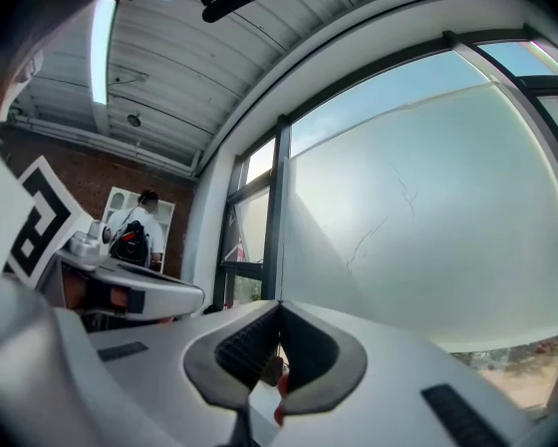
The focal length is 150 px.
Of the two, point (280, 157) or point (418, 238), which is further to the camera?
point (280, 157)

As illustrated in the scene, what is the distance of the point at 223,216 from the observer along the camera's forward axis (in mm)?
1726

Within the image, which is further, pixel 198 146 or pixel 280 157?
pixel 198 146

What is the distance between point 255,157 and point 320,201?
1217 mm

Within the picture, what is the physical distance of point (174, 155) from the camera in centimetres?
217.4

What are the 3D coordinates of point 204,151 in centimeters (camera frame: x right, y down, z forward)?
(-117.8, -114.4, 212.6)

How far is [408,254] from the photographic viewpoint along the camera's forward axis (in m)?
0.485

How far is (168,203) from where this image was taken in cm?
192.6

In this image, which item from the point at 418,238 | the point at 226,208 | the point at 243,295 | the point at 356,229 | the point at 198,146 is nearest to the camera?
the point at 418,238

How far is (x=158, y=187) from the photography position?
6.662 feet

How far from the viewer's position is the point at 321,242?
0.823m

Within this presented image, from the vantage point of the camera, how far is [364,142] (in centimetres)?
73.6

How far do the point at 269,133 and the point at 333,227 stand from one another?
133.3cm

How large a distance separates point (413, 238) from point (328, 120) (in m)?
1.016

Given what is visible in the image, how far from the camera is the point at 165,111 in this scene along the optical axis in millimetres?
1351

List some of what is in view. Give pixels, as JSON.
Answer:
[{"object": "person", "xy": [144, 222]}]

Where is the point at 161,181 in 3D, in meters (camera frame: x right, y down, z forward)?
(-1.919, -0.700, 2.075)

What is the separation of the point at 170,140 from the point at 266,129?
1543 mm
